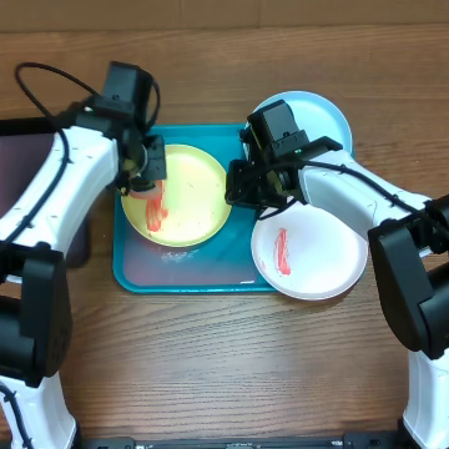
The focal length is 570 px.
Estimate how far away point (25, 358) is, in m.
0.487
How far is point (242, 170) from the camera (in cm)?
86.2
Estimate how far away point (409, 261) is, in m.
0.509
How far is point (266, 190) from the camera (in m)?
0.821
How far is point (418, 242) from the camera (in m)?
0.548
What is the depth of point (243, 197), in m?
0.856
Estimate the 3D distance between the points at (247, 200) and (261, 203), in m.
0.024
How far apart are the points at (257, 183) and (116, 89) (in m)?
0.255
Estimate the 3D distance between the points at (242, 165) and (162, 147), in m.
0.132
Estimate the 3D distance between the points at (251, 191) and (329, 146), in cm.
18.2
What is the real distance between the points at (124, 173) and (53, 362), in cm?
31.8
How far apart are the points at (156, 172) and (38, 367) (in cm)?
37.6
